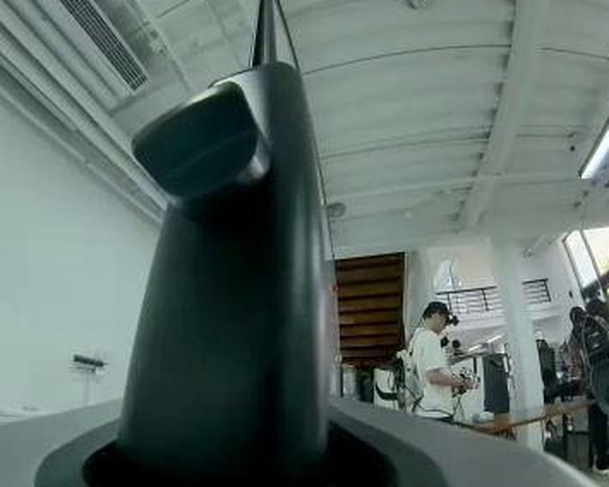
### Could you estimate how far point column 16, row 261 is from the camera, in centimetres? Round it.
88 centimetres from the camera.

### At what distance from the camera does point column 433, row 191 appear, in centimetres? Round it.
Depth: 251 centimetres.

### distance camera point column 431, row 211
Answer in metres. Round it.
That's 2.80 metres.

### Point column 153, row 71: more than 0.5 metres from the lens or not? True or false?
true

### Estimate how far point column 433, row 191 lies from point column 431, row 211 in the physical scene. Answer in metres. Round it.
About 0.35 metres.

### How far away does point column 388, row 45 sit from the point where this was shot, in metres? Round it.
I'd say 1.36 metres.

